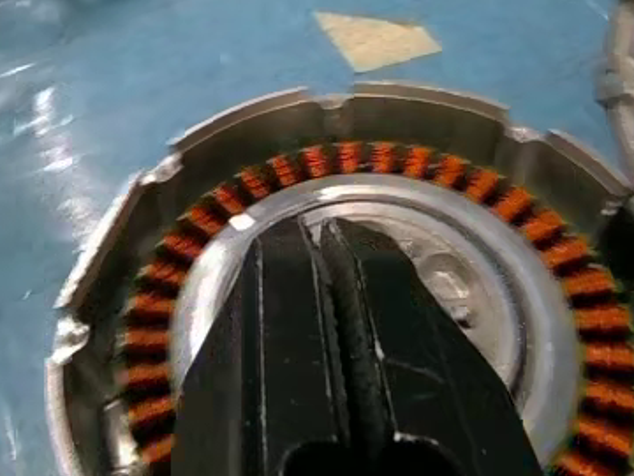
Q: Could you check if the point at (9, 341) is closer to the camera than 0.069 m? True or false?
A: False.
Q: Judging from the image, how far is the point at (104, 267) from the point at (171, 279)? (in m) No need to be exact.
A: About 0.01 m.
Q: How far off is the point at (104, 267) from whoever took this picture? (in m) No need to be exact.
A: About 0.11 m.
Q: What is the distance between the camera and the point at (171, 279)? (in m) No need to be exact.
A: About 0.11 m.
